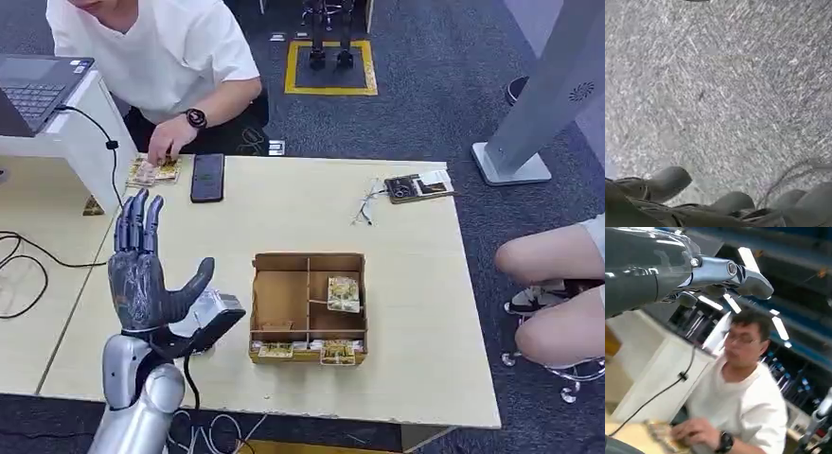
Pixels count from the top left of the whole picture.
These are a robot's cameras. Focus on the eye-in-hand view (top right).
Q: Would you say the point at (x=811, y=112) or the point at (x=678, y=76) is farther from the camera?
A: My answer is the point at (x=678, y=76).
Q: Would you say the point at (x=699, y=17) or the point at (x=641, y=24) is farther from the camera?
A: My answer is the point at (x=641, y=24).
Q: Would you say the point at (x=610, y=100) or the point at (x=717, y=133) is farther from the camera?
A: My answer is the point at (x=610, y=100).
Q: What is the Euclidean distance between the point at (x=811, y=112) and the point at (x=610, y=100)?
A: About 834 millimeters apart.
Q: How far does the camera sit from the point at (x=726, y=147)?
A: Depth: 1039 millimeters.
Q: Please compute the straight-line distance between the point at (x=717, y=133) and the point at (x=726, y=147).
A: Estimated: 43 millimeters.
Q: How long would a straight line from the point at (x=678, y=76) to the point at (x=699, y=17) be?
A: They're about 187 millimeters apart.
